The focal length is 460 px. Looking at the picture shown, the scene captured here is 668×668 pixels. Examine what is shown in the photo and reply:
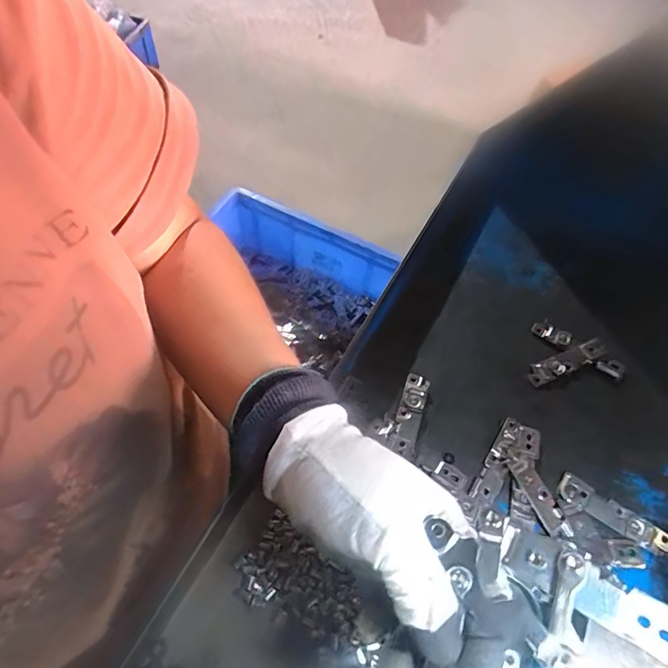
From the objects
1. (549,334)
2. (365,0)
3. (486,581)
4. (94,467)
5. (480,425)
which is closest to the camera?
(486,581)

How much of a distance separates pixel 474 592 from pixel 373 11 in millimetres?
2237

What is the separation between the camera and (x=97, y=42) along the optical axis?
0.723ft

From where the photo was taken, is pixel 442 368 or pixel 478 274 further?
pixel 478 274

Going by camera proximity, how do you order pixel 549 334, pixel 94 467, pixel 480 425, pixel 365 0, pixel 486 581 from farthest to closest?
pixel 365 0, pixel 549 334, pixel 480 425, pixel 94 467, pixel 486 581

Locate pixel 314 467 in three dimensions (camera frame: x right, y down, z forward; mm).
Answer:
(-9, 63, 216)

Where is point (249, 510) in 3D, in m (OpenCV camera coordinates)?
(-0.053, 0.111, 0.289)

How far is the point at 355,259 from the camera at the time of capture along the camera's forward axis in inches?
36.08

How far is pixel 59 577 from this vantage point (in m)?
0.226

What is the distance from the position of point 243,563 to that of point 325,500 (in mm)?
109

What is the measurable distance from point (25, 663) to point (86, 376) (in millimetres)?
148

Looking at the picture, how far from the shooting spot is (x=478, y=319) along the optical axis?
1.457 feet

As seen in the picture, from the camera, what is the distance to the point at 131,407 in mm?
245

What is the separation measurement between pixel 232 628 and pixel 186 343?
6.85 inches

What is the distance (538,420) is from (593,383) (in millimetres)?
75

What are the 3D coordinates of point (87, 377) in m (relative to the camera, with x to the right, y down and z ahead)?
(-0.116, 0.021, 0.216)

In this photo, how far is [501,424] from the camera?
38.8 cm

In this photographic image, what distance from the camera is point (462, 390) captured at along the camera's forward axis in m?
0.403

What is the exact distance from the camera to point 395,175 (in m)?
2.119

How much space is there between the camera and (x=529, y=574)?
0.652ft

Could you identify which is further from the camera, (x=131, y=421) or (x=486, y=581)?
(x=131, y=421)

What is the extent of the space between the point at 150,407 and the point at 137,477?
4.0 cm

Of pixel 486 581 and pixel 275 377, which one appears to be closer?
pixel 486 581
